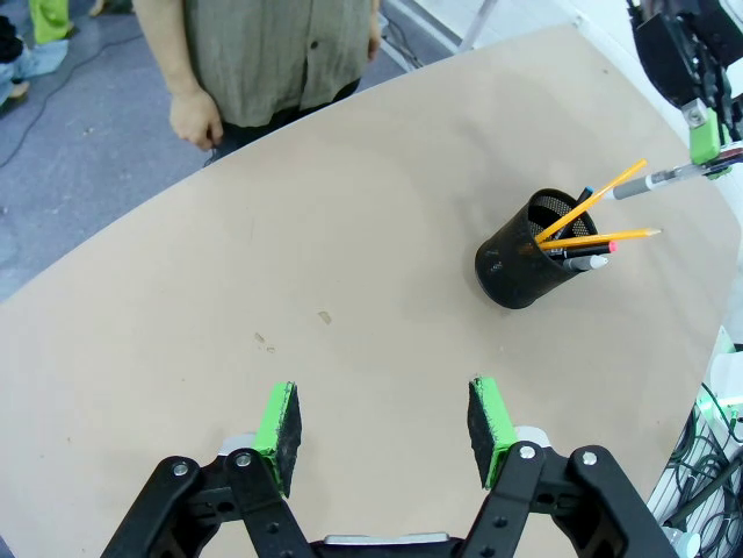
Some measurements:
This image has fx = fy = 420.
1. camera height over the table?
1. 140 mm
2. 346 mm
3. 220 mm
2
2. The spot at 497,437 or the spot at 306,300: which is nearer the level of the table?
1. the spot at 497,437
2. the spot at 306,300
2
